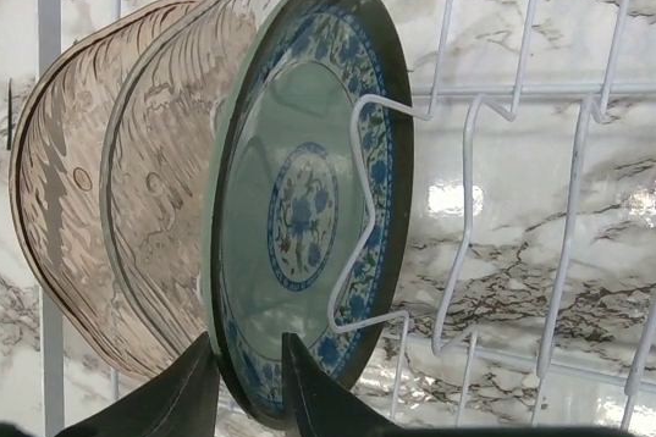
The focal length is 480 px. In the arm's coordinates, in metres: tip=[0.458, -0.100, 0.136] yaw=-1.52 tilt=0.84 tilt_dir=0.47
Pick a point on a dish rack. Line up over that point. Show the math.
Dish rack: pixel (502, 100)
Where the gripper would land: (250, 344)
Offset right in the image ≈ 0.069 m
Offset up in the image ≈ 0.092 m
Image right, in the arm's axes = (cos(yaw), sin(yaw)) = (cos(-1.52), sin(-1.52)) = (0.051, -0.999)
Image up, in the arm's axes = (-sin(yaw), cos(yaw)) = (0.999, 0.051)
Move = offset right × image right + offset up × image up = 0.069 × (0.051, -0.999) + 0.092 × (0.999, 0.051) = (0.095, -0.064) m
Goal = tip + move = (0.458, -0.100) + (0.095, -0.064) = (0.553, -0.164) m
Length of the move = √(0.095² + (-0.064)²) = 0.115 m
Lined up to begin with (within 0.02 m)? 0.115 ≥ 0.02, so no
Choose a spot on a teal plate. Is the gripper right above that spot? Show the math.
Teal plate: pixel (285, 202)
Where the gripper would land: (250, 344)
Offset right in the image ≈ 0.002 m
Offset up in the image ≈ 0.045 m
Image right, in the arm's axes = (cos(yaw), sin(yaw)) = (cos(-1.52), sin(-1.52)) = (0.051, -0.999)
Image up, in the arm's axes = (-sin(yaw), cos(yaw)) = (0.999, 0.051)
Move = offset right × image right + offset up × image up = 0.002 × (0.051, -0.999) + 0.045 × (0.999, 0.051) = (0.045, 0.000) m
Goal = tip + move = (0.458, -0.100) + (0.045, 0.000) = (0.503, -0.100) m
Length of the move = √(0.045² + 0.000²) = 0.045 m
Lined up (within 0.02 m)? 0.045 ≥ 0.02, so no
